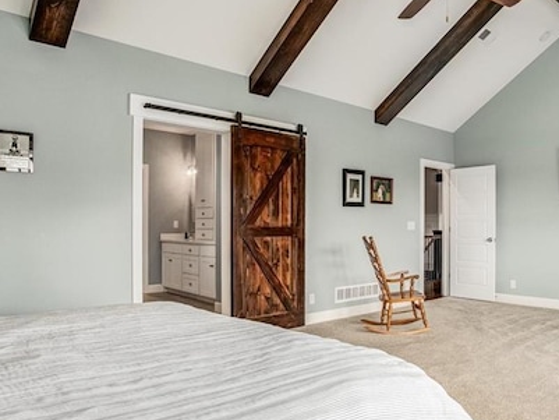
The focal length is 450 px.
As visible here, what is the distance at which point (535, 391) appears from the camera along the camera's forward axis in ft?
9.37

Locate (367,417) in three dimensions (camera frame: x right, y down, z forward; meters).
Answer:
(0.21, 0.49, 1.03)

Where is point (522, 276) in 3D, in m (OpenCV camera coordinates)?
(3.50, 0.96, 6.16)

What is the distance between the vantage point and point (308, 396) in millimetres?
1051

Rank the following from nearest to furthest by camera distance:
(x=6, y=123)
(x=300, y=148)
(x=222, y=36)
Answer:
1. (x=6, y=123)
2. (x=222, y=36)
3. (x=300, y=148)

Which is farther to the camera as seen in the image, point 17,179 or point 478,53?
point 478,53

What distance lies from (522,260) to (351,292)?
2.66m

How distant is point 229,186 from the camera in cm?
468

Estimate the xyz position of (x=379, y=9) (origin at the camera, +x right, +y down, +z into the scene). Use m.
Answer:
(1.02, -2.02, 4.53)

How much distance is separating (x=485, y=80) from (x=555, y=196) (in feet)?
6.25

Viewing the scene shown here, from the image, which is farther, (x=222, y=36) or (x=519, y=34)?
(x=519, y=34)

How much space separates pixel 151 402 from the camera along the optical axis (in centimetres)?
104

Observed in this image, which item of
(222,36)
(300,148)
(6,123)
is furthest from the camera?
(300,148)

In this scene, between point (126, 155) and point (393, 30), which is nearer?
point (126, 155)

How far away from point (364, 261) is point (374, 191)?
934mm

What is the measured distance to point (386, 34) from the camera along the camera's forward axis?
4.87 m

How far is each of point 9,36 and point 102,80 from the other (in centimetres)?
66

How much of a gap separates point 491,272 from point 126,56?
5.56m

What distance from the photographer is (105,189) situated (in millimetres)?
3854

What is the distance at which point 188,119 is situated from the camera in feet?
14.3

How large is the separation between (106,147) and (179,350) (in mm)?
2803

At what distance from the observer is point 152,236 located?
7956 millimetres

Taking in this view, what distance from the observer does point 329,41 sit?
4695 mm
